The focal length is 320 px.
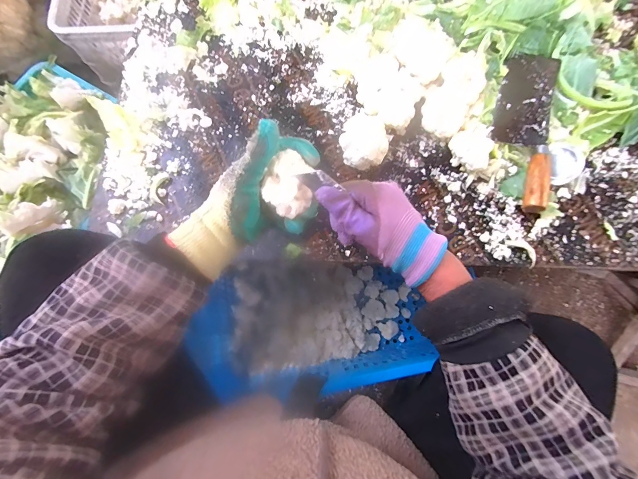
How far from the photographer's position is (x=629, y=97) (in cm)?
51.9

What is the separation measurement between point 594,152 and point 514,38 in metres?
0.235

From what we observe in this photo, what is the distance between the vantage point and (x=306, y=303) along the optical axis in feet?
2.550

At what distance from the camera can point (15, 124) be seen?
2.053 feet

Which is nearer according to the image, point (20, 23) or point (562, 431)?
point (562, 431)

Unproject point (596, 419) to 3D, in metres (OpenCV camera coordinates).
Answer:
(0.226, 0.146, 0.260)

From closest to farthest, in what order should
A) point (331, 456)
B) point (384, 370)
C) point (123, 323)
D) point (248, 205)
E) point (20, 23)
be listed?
1. point (331, 456)
2. point (123, 323)
3. point (248, 205)
4. point (384, 370)
5. point (20, 23)

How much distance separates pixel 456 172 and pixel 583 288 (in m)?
0.657

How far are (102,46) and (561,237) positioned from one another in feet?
3.519

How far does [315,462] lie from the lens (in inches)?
9.09

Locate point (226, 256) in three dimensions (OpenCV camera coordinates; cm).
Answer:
(-10.0, 1.8, 34.4)

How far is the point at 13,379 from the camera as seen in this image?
256mm

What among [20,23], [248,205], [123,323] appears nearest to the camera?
[123,323]

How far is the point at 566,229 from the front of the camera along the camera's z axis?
0.500 metres

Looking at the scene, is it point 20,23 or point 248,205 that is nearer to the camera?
point 248,205

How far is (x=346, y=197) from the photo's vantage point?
0.311 metres

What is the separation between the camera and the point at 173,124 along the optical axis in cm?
55.2

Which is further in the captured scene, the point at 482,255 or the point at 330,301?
the point at 330,301

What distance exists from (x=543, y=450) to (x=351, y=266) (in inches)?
23.30

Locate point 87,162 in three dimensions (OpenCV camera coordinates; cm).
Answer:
(-44.9, -14.9, 61.9)

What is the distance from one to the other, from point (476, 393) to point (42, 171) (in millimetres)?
777

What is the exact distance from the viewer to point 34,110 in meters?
0.642

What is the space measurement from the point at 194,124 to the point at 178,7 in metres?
0.261
